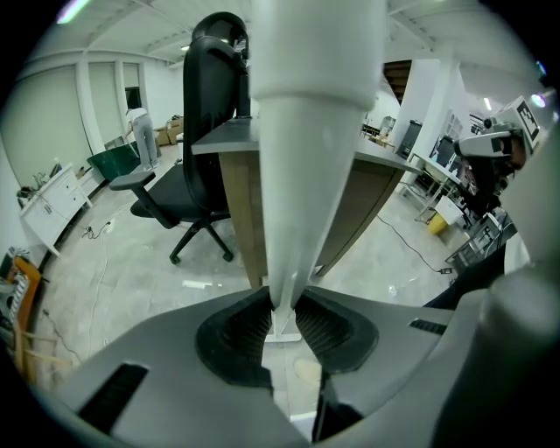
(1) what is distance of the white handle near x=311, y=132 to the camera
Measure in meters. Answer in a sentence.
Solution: The camera is 0.033 m from the white handle near x=311, y=132.
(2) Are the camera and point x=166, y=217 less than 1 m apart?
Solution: Yes
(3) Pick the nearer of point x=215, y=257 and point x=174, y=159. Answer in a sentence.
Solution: The nearer one is point x=215, y=257.
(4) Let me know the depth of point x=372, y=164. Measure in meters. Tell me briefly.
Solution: Close to 0.254 m.
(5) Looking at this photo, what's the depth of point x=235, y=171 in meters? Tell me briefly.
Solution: Approximately 0.207 m.
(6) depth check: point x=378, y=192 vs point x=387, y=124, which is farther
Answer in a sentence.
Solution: The farther one is point x=387, y=124.
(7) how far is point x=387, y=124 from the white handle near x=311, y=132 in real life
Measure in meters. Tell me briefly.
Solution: Roughly 4.726 m.
